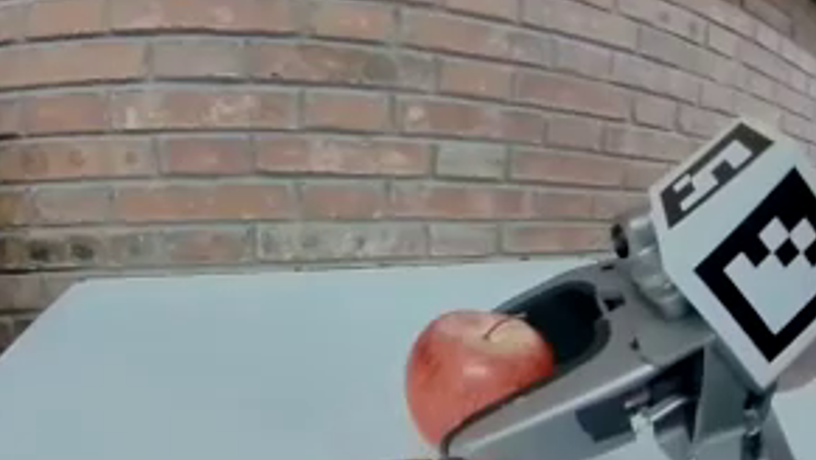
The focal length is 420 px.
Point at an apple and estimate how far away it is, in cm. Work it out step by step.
Pixel: (469, 374)
Edge pixels: (407, 402), (528, 326)
Span in pixels = sqrt((528 - 407)^2 + (402 - 326)^2) = 143 px
Actual span: about 6.9 cm
Distance from the camera = focal length * actual span / span in pixels = 420 * 6.9 / 143 = 20.3 cm
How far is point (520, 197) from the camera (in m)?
0.662
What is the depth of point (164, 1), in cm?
40.7
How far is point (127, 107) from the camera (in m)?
0.432
